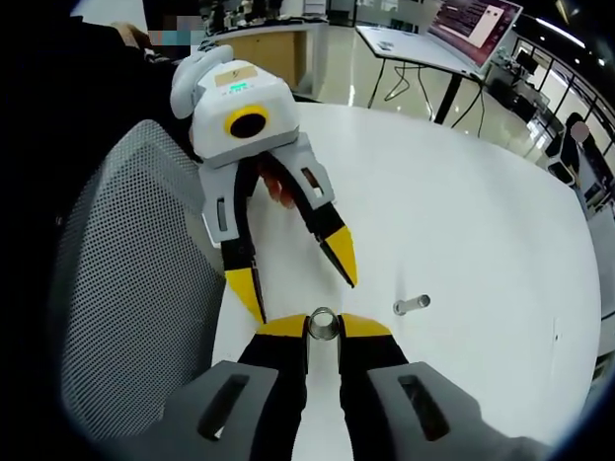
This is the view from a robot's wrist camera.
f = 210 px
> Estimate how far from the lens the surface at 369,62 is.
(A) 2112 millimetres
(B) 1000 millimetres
A
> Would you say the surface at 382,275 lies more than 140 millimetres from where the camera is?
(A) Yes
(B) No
A
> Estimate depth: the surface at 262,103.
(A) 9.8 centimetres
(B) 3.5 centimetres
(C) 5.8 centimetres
A
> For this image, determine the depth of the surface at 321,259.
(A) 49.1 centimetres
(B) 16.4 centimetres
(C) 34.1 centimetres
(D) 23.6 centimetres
D
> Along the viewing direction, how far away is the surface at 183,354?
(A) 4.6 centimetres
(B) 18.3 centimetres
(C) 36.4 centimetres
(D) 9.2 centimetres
B
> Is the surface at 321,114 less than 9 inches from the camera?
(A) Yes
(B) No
B
